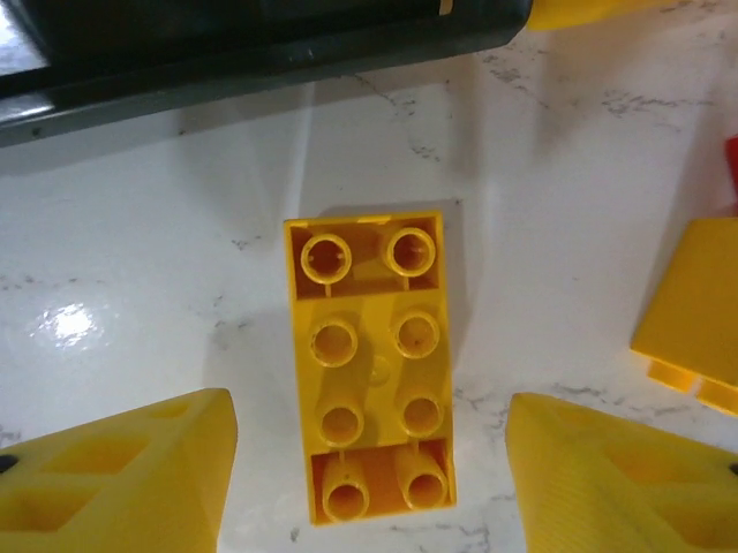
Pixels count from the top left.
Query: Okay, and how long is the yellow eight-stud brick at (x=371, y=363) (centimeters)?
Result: roughly 6.2 centimeters
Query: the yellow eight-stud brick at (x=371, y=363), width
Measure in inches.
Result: roughly 1.2 inches
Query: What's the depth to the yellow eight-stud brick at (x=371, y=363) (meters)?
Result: roughly 0.090 meters
